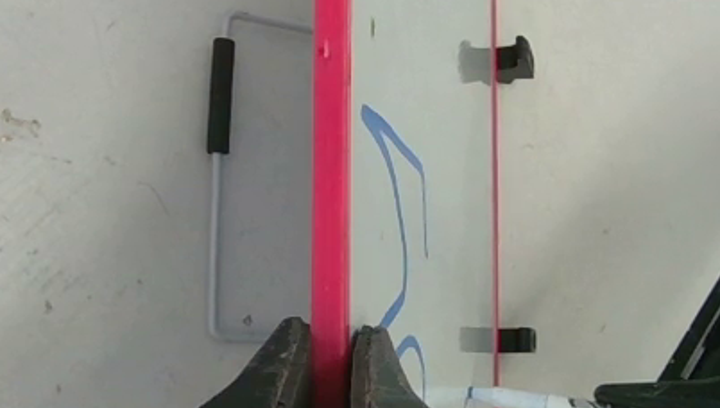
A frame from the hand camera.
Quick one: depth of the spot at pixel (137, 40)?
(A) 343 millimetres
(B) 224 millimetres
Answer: A
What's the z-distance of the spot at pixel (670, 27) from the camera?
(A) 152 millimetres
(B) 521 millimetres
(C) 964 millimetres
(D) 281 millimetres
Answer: B
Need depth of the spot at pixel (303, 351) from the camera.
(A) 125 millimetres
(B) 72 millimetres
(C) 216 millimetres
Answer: A
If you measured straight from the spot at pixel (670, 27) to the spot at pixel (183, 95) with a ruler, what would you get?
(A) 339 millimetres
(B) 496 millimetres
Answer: A
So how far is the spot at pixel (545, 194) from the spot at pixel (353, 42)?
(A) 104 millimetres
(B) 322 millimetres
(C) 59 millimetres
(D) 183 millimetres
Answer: B
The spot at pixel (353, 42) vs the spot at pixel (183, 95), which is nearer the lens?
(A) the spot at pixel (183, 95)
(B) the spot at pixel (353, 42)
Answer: B
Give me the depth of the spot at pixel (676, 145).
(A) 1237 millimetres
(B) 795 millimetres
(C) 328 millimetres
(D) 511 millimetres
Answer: D
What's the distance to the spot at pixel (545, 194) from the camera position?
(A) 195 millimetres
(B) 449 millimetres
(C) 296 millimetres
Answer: B
